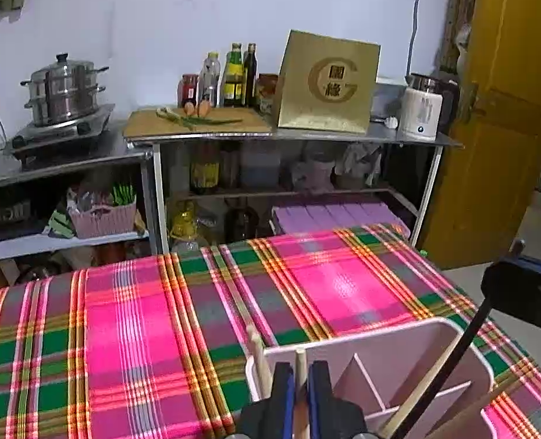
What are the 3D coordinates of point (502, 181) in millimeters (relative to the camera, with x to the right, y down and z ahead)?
(1160, -238, 1537)

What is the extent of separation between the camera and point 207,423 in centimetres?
28.1

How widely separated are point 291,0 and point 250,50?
0.931ft

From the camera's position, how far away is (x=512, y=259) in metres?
0.102

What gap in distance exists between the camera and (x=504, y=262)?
101 mm

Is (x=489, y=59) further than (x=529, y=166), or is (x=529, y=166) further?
(x=529, y=166)

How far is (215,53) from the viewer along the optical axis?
129.1 cm

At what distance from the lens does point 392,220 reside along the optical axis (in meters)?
1.466

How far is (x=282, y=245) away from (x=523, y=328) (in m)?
1.515

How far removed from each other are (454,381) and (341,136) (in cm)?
96.9

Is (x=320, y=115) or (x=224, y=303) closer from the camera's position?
(x=224, y=303)

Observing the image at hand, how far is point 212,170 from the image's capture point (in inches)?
54.59

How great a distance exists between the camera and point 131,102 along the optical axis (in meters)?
1.300

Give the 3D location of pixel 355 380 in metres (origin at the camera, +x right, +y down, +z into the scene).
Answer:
(0.054, 0.103, 0.209)

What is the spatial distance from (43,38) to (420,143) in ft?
4.841

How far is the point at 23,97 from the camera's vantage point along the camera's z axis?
3.707ft

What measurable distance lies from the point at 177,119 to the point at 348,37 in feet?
2.808

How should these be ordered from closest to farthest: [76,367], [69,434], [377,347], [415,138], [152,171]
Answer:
[377,347], [69,434], [76,367], [152,171], [415,138]

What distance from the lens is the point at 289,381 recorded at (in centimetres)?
10.2

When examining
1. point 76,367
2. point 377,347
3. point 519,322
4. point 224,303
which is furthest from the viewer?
point 519,322

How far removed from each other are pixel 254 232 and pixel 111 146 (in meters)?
0.773

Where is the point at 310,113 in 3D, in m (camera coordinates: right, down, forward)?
(0.120, -0.336, 1.084)

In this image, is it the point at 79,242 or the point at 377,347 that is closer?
the point at 377,347
